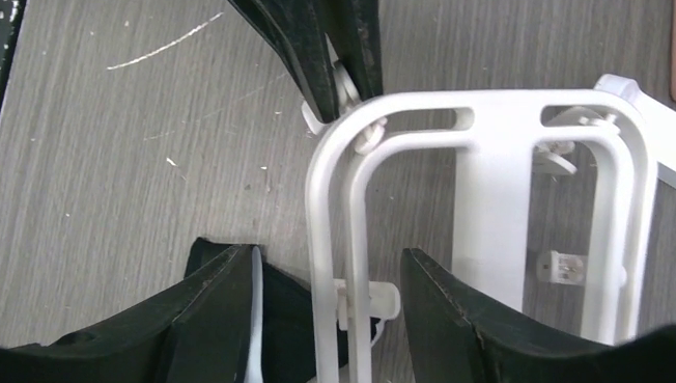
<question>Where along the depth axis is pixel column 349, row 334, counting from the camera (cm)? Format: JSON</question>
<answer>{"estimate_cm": 15.3}</answer>
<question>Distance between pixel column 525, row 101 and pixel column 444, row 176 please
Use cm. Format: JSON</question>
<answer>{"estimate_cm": 11.8}</answer>
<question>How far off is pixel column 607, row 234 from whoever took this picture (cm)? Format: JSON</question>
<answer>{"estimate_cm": 17.3}</answer>
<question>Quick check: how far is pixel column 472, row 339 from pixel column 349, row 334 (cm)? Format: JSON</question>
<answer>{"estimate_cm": 8.4}</answer>
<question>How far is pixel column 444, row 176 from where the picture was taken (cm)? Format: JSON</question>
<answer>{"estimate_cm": 26.6}</answer>
